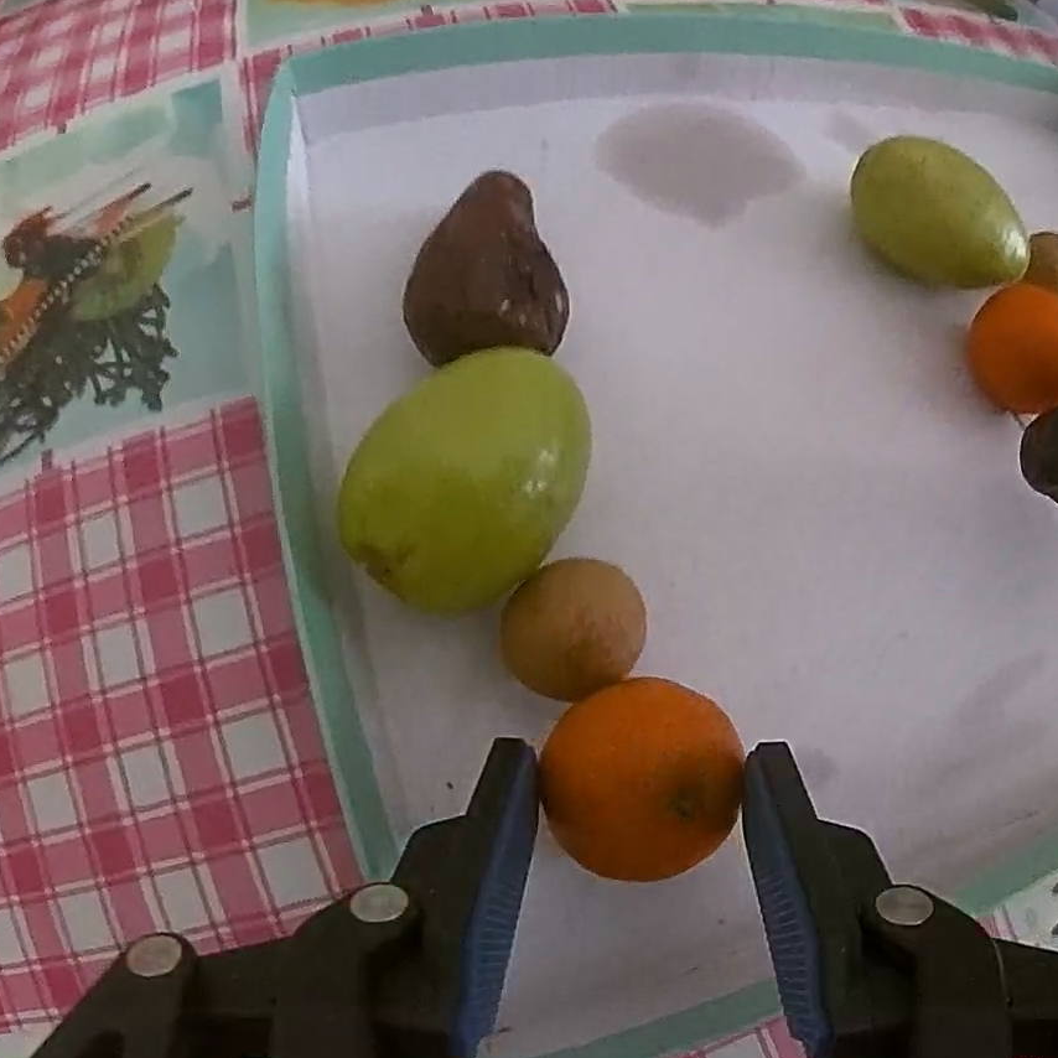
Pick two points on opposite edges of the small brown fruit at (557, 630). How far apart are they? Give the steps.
Physical size ≈ 2.6 cm
Edges: (499, 630), (647, 630)
Apparent size = 647 − 499 = 148 px
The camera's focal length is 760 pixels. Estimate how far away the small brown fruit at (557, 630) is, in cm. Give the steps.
Distance = focal length × physical size / apparent size = 760 × 2.6 / 148 = 13.4 cm
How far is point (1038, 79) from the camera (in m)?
0.217
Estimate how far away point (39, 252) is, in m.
0.153
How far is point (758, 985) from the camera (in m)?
0.124
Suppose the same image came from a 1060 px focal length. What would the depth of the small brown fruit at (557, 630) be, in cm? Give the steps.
Distance = focal length × physical size / apparent size = 1060 × 2.6 / 148 = 18.6 cm
